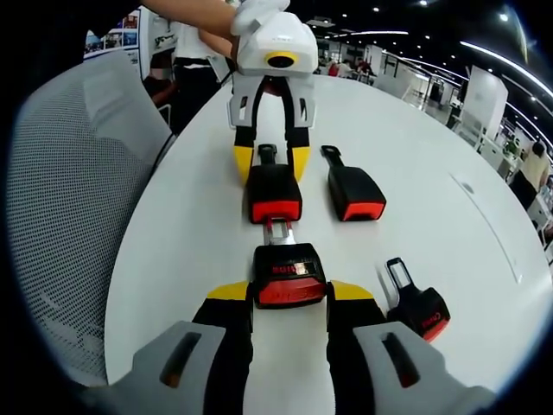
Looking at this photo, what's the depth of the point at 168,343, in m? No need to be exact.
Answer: 0.04
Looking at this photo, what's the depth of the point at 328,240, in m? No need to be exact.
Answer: 0.17
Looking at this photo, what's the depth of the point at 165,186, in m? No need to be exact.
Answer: 0.22
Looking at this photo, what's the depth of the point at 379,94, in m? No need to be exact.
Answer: 0.86
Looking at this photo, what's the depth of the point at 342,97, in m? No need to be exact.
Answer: 0.64
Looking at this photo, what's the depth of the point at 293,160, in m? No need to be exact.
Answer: 0.21
